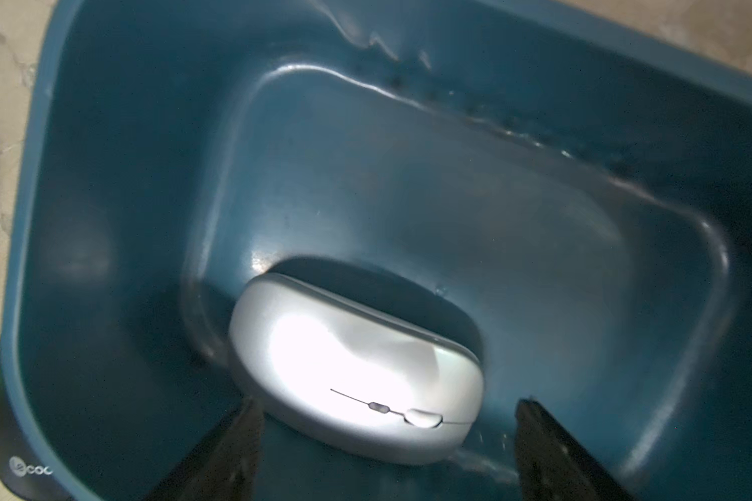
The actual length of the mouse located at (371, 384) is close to 10.3 centimeters.
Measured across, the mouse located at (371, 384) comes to 5.2 centimeters.
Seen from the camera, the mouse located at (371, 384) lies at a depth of 12.7 centimeters.
